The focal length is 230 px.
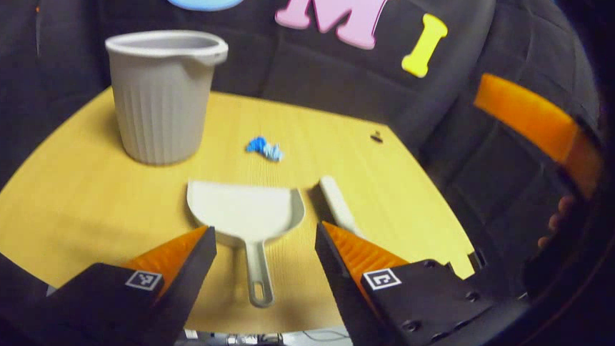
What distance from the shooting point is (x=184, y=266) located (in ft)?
0.310

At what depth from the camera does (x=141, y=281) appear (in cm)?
6.4

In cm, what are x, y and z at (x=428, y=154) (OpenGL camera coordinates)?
(60.7, 8.5, -102.5)

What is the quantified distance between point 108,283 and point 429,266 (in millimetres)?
138

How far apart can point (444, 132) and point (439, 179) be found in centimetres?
26.1

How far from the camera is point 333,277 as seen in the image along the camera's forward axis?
119mm

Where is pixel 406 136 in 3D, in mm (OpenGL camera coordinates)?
(486, 179, -1021)

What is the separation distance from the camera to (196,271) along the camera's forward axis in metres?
0.108

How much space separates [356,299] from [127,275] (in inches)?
3.80

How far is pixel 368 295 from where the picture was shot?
0.255 ft

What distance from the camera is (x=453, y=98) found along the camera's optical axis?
2.917 ft

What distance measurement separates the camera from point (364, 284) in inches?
3.35

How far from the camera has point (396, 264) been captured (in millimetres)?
105
